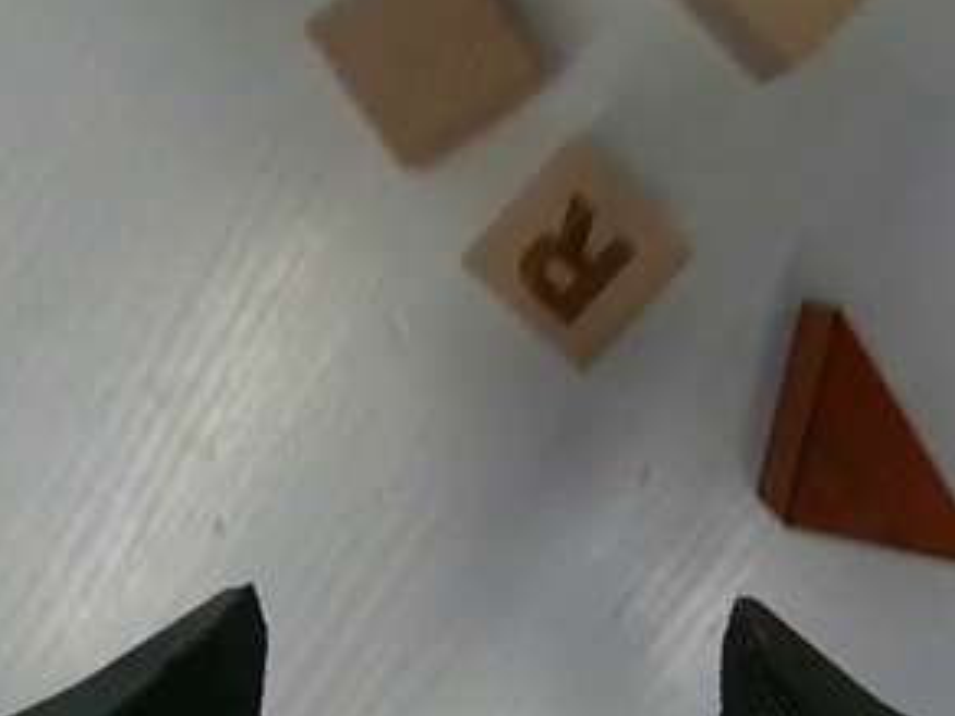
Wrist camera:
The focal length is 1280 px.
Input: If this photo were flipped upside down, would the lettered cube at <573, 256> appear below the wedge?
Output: yes
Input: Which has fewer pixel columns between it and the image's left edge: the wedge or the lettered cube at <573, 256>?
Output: the lettered cube
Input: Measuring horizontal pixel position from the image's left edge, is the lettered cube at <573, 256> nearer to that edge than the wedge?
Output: yes
